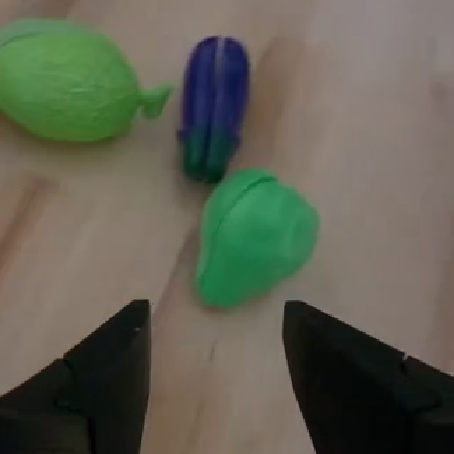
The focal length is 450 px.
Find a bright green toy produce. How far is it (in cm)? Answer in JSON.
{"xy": [60, 76], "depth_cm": 19.1}
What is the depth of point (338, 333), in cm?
8.4
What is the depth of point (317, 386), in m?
0.086
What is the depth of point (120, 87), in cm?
20.3
